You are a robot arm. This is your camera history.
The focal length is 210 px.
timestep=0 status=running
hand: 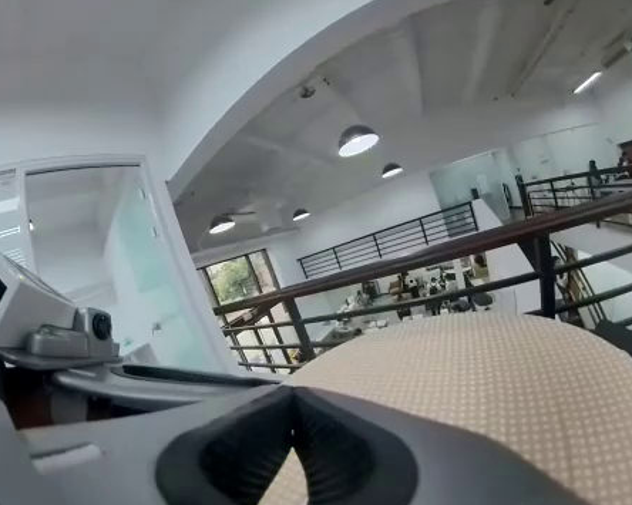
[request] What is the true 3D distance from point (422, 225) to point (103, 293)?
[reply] 7.60 m
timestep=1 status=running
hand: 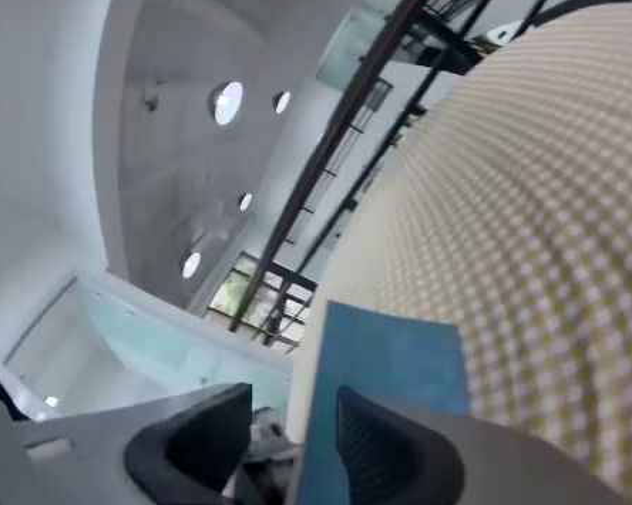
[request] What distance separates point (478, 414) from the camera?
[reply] 0.14 m
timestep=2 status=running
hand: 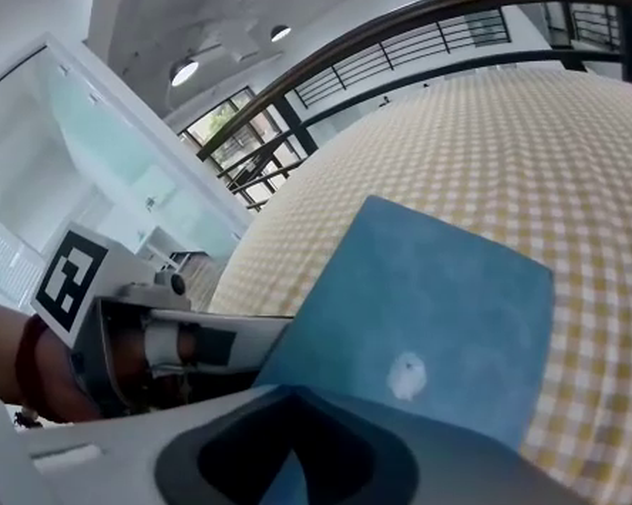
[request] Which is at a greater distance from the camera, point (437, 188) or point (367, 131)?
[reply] point (367, 131)
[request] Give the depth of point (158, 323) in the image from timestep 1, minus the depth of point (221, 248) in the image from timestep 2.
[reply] -0.46 m
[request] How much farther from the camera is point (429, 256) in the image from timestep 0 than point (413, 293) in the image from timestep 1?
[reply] 0.61 m
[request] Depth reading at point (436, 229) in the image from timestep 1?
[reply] 0.33 m
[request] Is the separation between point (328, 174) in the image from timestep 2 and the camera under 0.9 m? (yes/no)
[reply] yes
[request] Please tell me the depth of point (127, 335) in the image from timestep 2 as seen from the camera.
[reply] 0.10 m
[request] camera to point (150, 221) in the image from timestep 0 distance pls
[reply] 1.52 m
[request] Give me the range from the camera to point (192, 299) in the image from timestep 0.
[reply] 1.54 m
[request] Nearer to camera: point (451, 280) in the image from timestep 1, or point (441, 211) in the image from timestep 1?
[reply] point (451, 280) in the image from timestep 1
